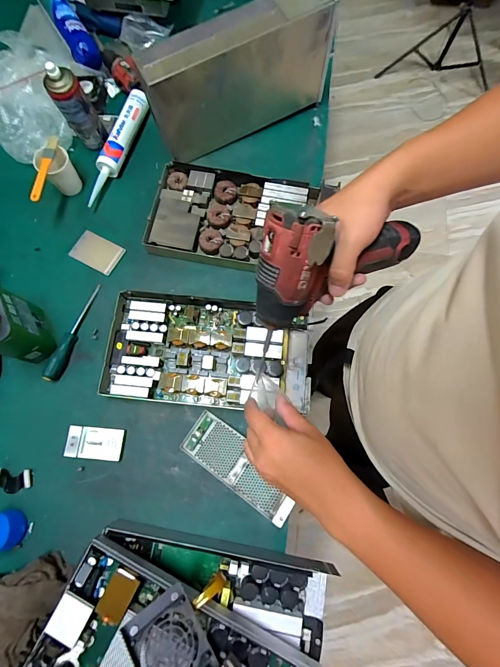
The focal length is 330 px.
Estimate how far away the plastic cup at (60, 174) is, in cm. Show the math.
Edge pixels: (44, 146), (70, 196)
Actual span across the line of sight ≈ 12.6 cm
Apparent span = √((70 - 44)² + (196 - 146)²) = 56 px
Depth = focal length × actual span / apparent span = 330 × 12.6 / 56 = 74.2 cm
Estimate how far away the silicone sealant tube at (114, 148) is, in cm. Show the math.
Edge pixels: (143, 91), (88, 207)
Actual span across the line of sight ≈ 30.0 cm
Apparent span = √((143 - 88)² + (207 - 91)²) = 128 px
Depth = focal length × actual span / apparent span = 330 × 30.0 / 128 = 77.3 cm
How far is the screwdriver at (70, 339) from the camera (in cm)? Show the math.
Edge pixels: (98, 284), (49, 381)
Actual span across the line of sight ≈ 22.0 cm
Apparent span = √((98 - 49)² + (381 - 284)²) = 109 px
Depth = focal length × actual span / apparent span = 330 × 22.0 / 109 = 66.6 cm
